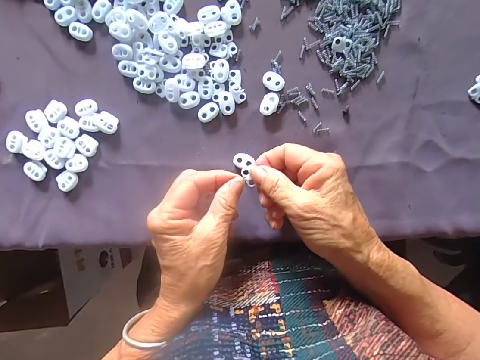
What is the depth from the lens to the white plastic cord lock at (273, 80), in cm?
26.6
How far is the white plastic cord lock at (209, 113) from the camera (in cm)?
27.3
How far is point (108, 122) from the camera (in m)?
0.271
